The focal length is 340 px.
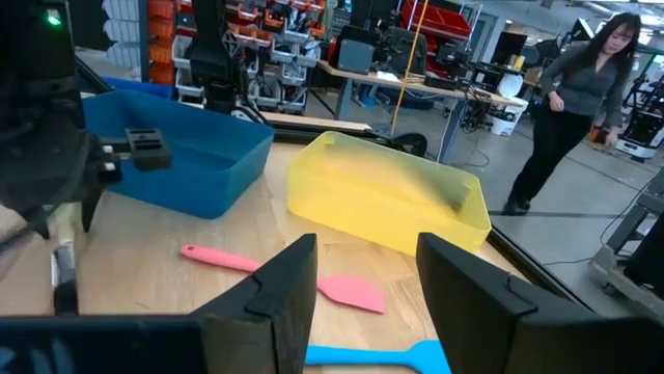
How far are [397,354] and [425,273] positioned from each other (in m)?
0.217

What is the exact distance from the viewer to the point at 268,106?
7.401ft

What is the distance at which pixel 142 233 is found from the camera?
1.134 ft

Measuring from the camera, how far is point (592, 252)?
240.7 cm

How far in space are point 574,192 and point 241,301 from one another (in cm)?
433.2

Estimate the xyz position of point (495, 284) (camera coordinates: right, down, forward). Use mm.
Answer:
(33, 20, 69)

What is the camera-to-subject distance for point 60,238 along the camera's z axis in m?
0.254

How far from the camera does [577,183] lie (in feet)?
12.581

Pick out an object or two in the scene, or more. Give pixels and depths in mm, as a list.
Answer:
- person (582, 94): 2165 mm

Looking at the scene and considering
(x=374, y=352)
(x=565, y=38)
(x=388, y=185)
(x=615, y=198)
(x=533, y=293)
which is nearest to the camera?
(x=533, y=293)

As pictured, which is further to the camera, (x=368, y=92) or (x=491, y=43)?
(x=491, y=43)

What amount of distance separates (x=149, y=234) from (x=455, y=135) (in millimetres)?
3203

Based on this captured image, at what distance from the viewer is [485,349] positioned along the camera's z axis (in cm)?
6.7

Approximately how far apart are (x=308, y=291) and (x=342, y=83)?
8.539 feet

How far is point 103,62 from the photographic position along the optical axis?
123.91 inches

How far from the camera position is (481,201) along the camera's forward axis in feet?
1.478

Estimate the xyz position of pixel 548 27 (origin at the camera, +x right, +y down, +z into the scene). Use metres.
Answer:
(3.050, -2.283, 4.702)

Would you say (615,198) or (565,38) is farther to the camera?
(565,38)
